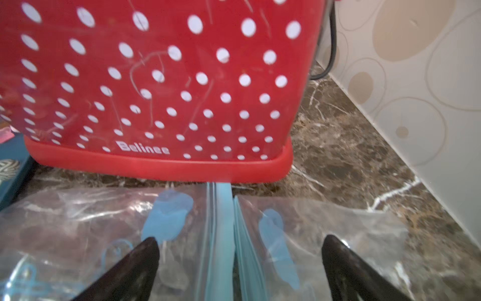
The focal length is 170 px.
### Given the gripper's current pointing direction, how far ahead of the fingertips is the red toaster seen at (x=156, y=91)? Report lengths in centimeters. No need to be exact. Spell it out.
four centimetres

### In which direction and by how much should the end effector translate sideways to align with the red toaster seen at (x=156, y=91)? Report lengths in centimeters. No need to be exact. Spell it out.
left by five centimetres

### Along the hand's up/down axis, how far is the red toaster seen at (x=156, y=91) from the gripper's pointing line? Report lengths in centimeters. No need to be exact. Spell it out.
up by seven centimetres

